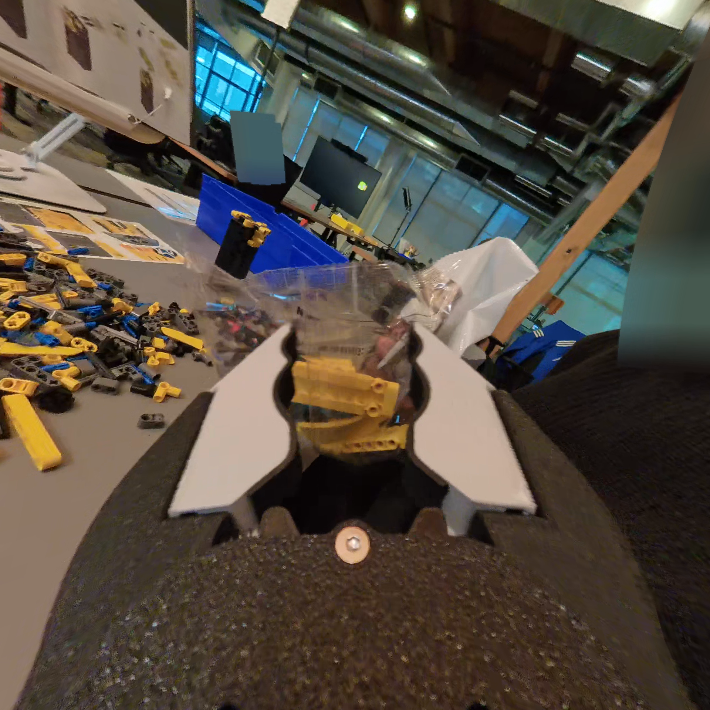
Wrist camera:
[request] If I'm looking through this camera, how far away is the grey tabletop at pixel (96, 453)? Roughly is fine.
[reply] Approx. 18 centimeters
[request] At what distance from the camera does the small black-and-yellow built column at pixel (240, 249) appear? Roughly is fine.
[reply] Approx. 42 centimeters
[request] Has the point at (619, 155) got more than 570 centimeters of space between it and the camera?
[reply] Nope
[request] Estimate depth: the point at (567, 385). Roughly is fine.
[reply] Approx. 27 centimeters
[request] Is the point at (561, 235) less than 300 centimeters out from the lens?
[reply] Nope
